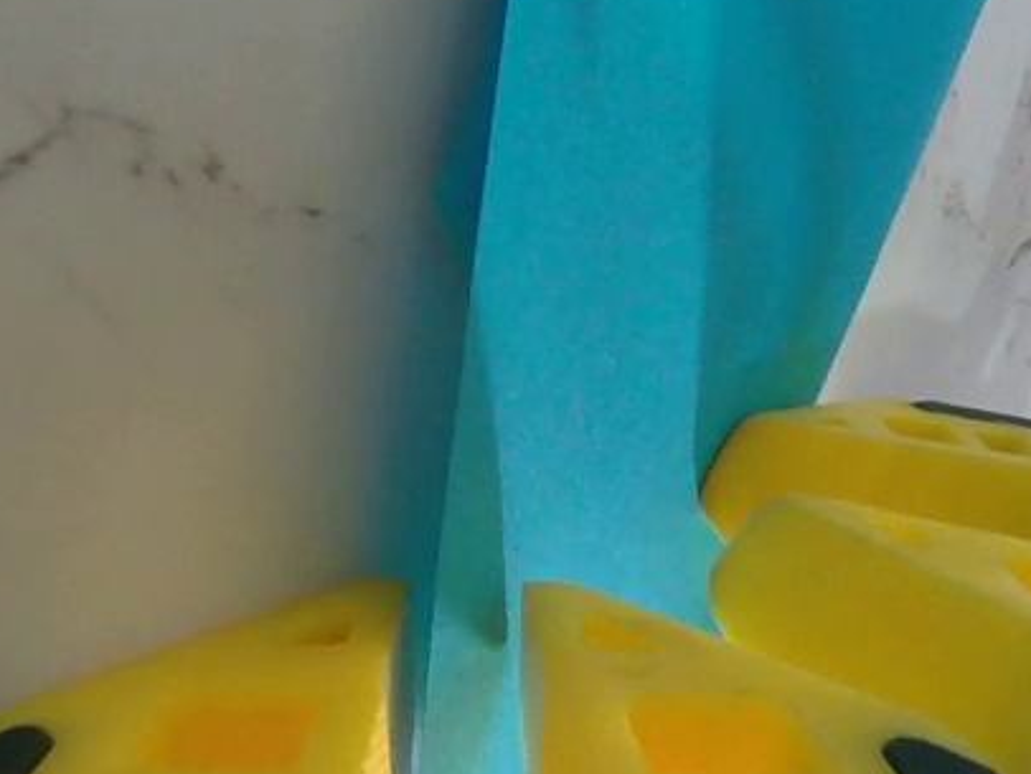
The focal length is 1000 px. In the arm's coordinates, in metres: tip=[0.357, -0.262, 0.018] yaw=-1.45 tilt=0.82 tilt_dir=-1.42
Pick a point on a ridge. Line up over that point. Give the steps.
Ridge: pixel (666, 227)
Where the gripper would land: (436, 609)
Gap right in the image: about 0.034 m
Gap up in the image: about 0.030 m
Image right, in the arm's axes = (cos(yaw), sin(yaw)) = (cos(-1.45), sin(-1.45)) = (0.121, -0.993)
Image up, in the arm's axes = (-sin(yaw), cos(yaw)) = (0.993, 0.121)
Move = gap right * image right + gap up * image up = 0.034 * (0.121, -0.993) + 0.030 * (0.993, 0.121) = (0.034, -0.030) m
Target = tip + move = (0.357, -0.262) + (0.034, -0.030) = (0.391, -0.292) m
Distance to move = sqrt(0.034^2 + (-0.030)^2) = 0.045 m
Lined up before the move (within 0.02 m)? 0.045 >= 0.02, so no
